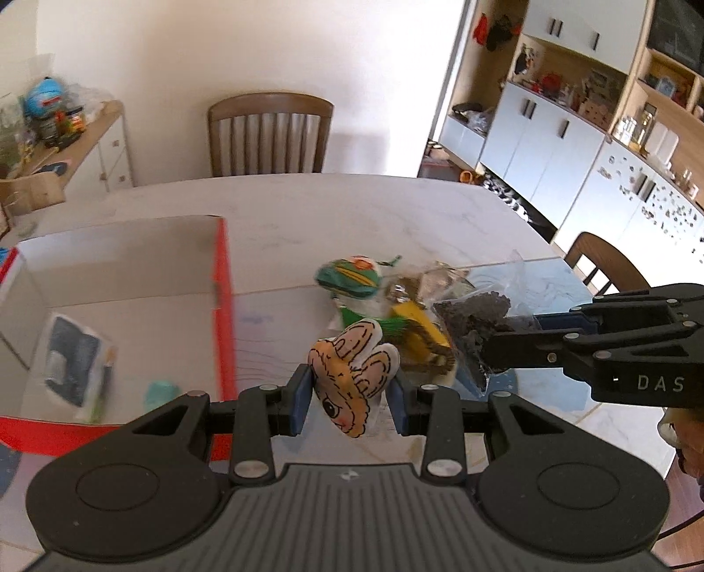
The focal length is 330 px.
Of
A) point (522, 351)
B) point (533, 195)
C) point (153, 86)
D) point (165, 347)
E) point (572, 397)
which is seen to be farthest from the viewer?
point (533, 195)

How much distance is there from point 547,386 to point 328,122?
108.2 centimetres

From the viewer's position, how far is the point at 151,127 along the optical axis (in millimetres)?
930

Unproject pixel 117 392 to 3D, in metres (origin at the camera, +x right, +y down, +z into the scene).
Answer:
(-0.234, 0.101, 0.264)

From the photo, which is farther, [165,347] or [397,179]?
[397,179]

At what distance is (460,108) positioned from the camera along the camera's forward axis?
265.6 cm

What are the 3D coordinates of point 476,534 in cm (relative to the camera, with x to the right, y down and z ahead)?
(2.1, 3.9, 3.9)

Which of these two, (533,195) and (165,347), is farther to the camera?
(533,195)

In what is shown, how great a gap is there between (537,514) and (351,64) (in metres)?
1.344

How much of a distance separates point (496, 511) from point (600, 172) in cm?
230.4

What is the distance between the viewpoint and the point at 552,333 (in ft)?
0.431

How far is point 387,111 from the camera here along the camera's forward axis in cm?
123.9

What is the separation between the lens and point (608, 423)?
323 millimetres

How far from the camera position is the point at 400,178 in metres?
0.675

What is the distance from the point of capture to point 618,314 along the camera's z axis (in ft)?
0.484

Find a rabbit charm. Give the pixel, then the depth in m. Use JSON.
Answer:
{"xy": [352, 374], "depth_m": 0.127}

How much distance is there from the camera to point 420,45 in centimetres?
103.2

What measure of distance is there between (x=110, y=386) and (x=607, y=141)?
2.420 m
